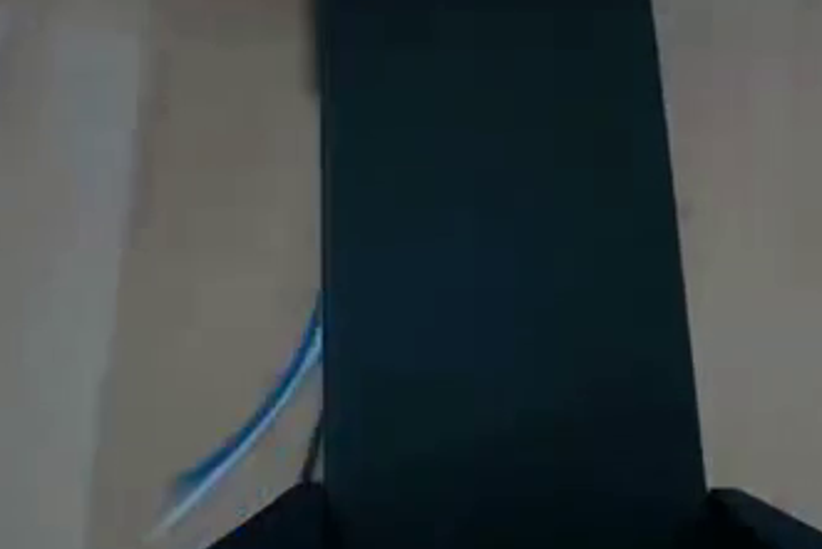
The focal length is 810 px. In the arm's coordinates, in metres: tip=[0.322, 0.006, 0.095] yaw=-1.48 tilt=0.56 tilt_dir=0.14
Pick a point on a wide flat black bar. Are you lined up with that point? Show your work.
Wide flat black bar: pixel (495, 304)
Spot straight below the gripper: (512, 517)
Offset right in the picture ≈ -0.002 m
Offset up in the picture ≈ 0.026 m
Picture right, in the arm's axes = (cos(yaw), sin(yaw)) = (cos(-1.48), sin(-1.48)) = (0.091, -0.996)
Picture up, in the arm's axes = (-sin(yaw), cos(yaw)) = (0.996, 0.091)
Move = offset right × picture right + offset up × picture up = -0.002 × (0.091, -0.996) + 0.026 × (0.996, 0.091) = (0.026, 0.004) m
New position = tip + move = (0.322, 0.006) + (0.026, 0.004) = (0.348, 0.010) m
Length of the move = √(0.026² + 0.004²) = 0.026 m
Lined up (within 0.02 m)? 0.026 ≥ 0.02, so no
